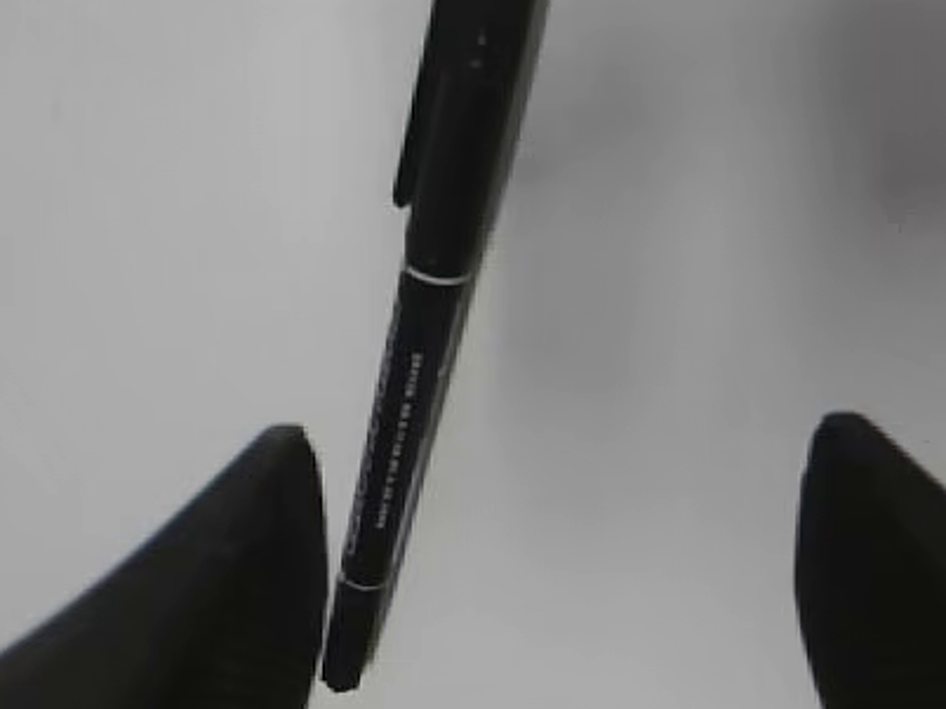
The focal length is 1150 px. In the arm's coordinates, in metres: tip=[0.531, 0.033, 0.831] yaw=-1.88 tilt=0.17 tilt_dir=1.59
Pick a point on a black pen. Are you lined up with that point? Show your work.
Black pen: at (469, 85)
Where the gripper would land: (619, 262)
Offset right in the image ≈ -0.021 m
Offset up in the image ≈ 0.028 m
Image right, in the arm's axes = (cos(yaw), sin(yaw)) = (cos(-1.88), sin(-1.88)) = (-0.304, -0.953)
Image up, in the arm's axes = (-sin(yaw), cos(yaw)) = (0.953, -0.304)
Move = offset right · image right + offset up · image up = -0.021 · (-0.304, -0.953) + 0.028 · (0.953, -0.304) = (0.033, 0.012) m
Target = tip + move = (0.531, 0.033) + (0.033, 0.012) = (0.564, 0.045) m
Length of the move = √(0.033² + 0.012²) = 0.035 m
Lined up (within 0.02 m)? 0.035 ≥ 0.02, so no
